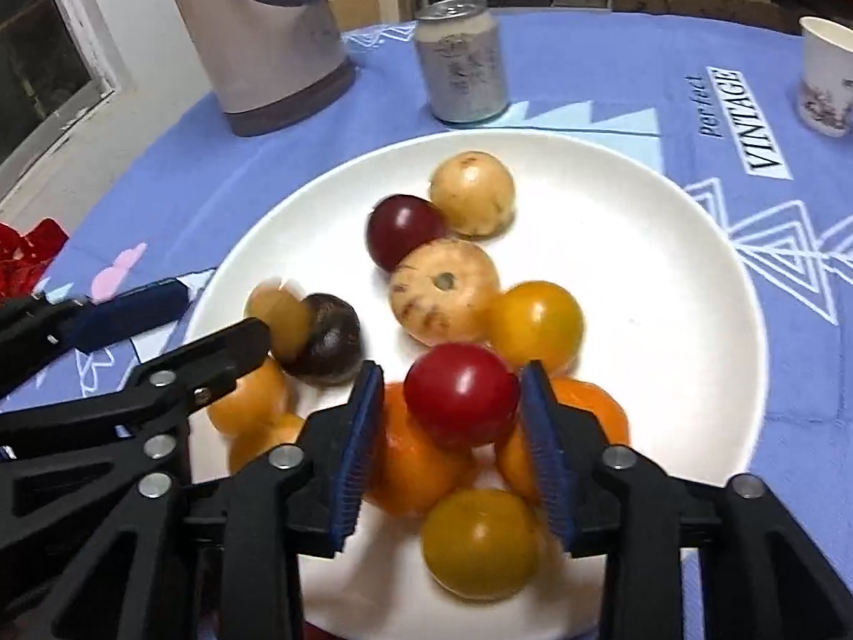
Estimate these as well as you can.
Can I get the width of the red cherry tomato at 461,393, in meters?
About 0.029 meters.
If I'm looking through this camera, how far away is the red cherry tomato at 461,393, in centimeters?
About 11.2 centimeters.
